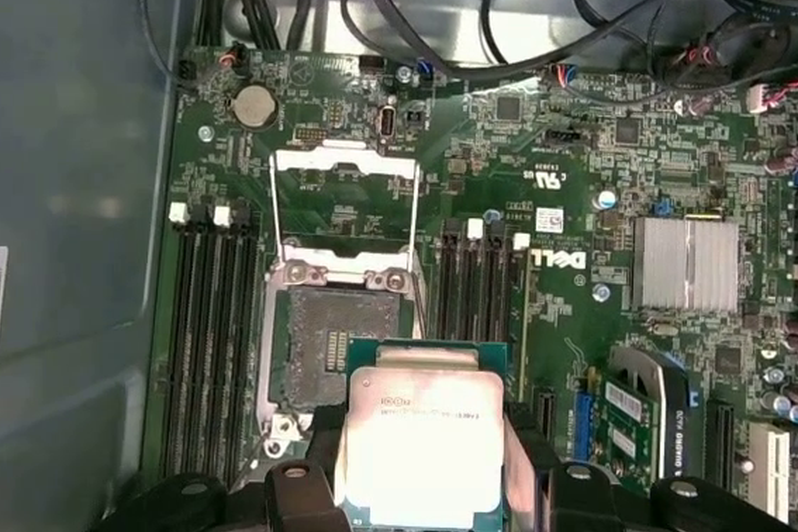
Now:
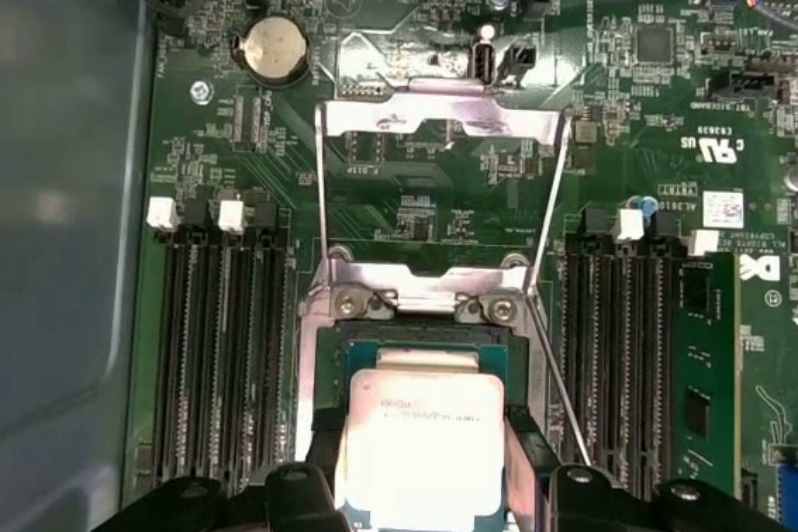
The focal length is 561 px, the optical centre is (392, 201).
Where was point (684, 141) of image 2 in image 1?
[526, 173]
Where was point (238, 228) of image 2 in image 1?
[226, 224]
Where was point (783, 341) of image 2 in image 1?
[584, 308]
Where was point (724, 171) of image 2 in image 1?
[551, 194]
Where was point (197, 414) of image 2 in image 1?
[197, 344]
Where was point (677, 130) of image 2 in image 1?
[521, 166]
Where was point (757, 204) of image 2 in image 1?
[573, 217]
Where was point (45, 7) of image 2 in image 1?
[114, 92]
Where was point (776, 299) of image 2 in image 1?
[581, 280]
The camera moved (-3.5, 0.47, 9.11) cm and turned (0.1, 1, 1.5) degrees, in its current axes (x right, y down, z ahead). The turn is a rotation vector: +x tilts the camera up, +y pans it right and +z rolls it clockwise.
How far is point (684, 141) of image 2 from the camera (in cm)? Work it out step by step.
In image 1: (526, 173)
Lens distortion: small
With the camera's turn undone = (526, 173) rotated by (-0.1, -1, -1.5) degrees = (515, 171)
Parallax in x = 515 - 684 = -169 px
Pixels from centre = 515 - 392 = 123 px
Depth = (focal length · move right - pixels from centre · move ahead) / parallax = (561 · (-3.5) - 123 · 9.11) / (-169) = (-1963.5 - 1120.53) / (-169) = -3084.03 / (-169) = 18.2 cm
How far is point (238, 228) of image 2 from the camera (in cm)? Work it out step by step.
In image 1: (226, 224)
Lens distortion: small
With the camera's turn undone = (226, 224) rotated by (-0.1, -1, -1.5) degrees = (216, 230)
Parallax in x = 216 - 238 = -22 px
Pixels from centre = 216 - 392 = -176 px
Depth = (focal length · move right - pixels from centre · move ahead) / parallax = (561 · (-3.5) - (-176) · 9.11) / (-22) = (-1963.5 - (-1603.36)) / (-22) = -360.14 / (-22) = 16.4 cm
